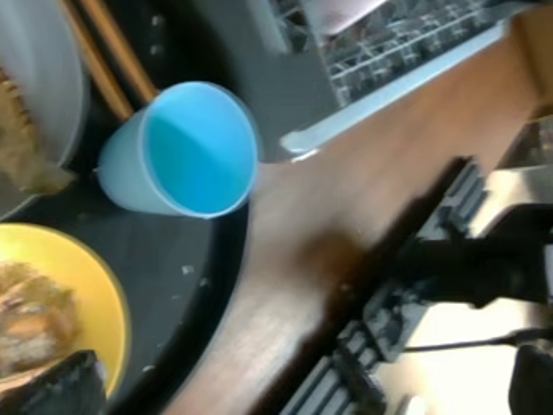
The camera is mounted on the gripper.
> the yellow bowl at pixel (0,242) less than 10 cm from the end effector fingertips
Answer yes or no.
No
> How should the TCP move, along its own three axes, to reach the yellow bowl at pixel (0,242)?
16.1 cm to the left, 6.8 cm down and 15.7 cm forward
